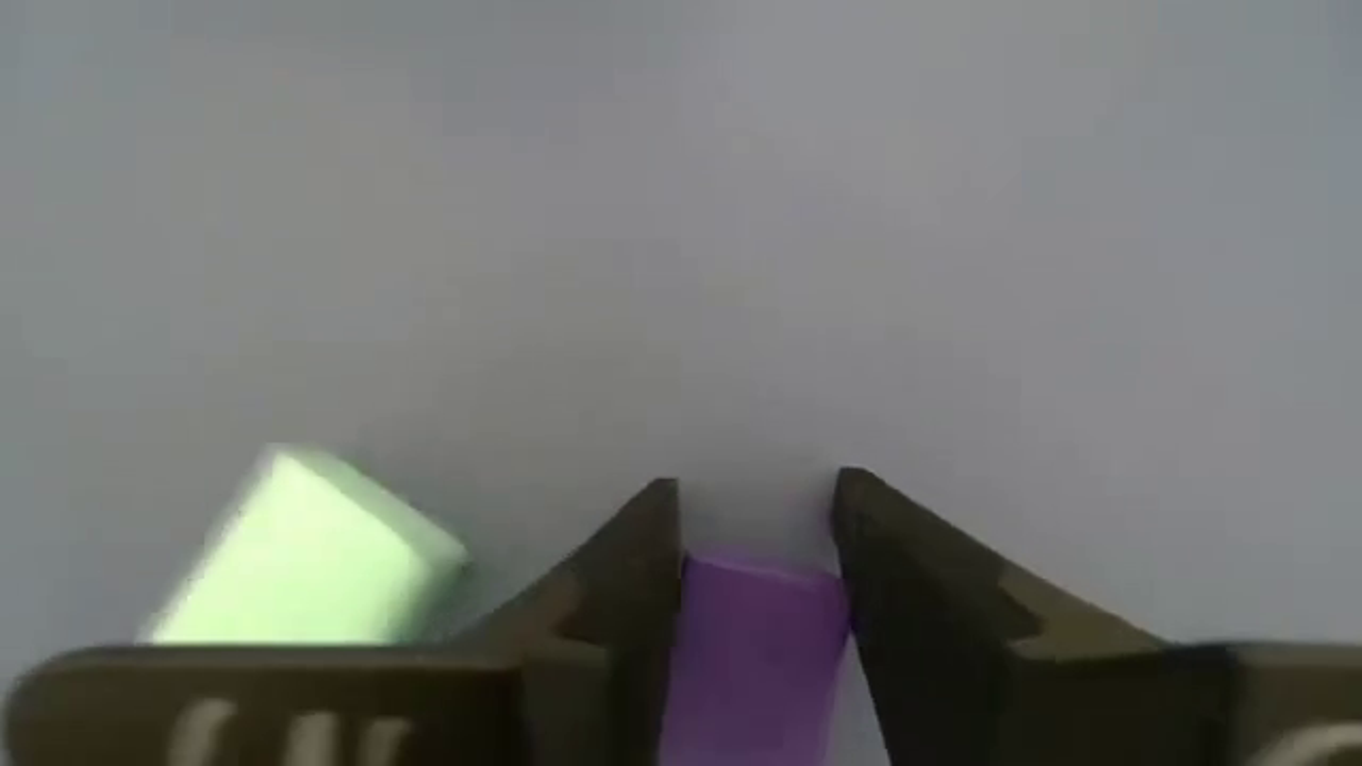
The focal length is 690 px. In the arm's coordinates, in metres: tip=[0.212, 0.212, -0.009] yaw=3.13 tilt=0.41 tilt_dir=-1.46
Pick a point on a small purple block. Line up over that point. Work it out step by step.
Small purple block: pixel (750, 637)
Going straight down, the gripper lands at: (748, 502)
Error right in the picture ~ -0.001 m
Error up in the picture ~ -0.018 m
Picture right, in the arm's axes = (cos(yaw), sin(yaw)) = (cos(3.13), sin(3.13)) = (-1.000, 0.012)
Picture up, in the arm's axes = (-sin(yaw), cos(yaw)) = (-0.012, -1.000)
Move = error right * picture right + error up * picture up = -0.001 * (-1.000, 0.012) + (-0.018) * (-0.012, -1.000) = (0.001, 0.018) m
Target = tip + move = (0.212, 0.212) + (0.001, 0.018) = (0.213, 0.230) m
Length of the move = sqrt(0.001**2 + 0.018**2) = 0.018 m
Lined up to begin with (within 0.02 m)? 0.018 < 0.02, so yes
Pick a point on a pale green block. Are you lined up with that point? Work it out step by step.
Pale green block: pixel (309, 573)
Going straight down, the gripper lands at: (748, 502)
Error right in the picture ~ -0.063 m
Error up in the picture ~ -0.009 m
Picture right, in the arm's axes = (cos(yaw), sin(yaw)) = (cos(3.13), sin(3.13)) = (-1.000, 0.012)
Picture up, in the arm's axes = (-sin(yaw), cos(yaw)) = (-0.012, -1.000)
Move = error right * picture right + error up * picture up = -0.063 * (-1.000, 0.012) + (-0.009) * (-0.012, -1.000) = (0.063, 0.008) m
Target = tip + move = (0.212, 0.212) + (0.063, 0.008) = (0.275, 0.220) m
Length of the move = sqrt(0.063**2 + 0.008**2) = 0.064 m
Lined up (within 0.02 m)? 0.064 >= 0.02, so no
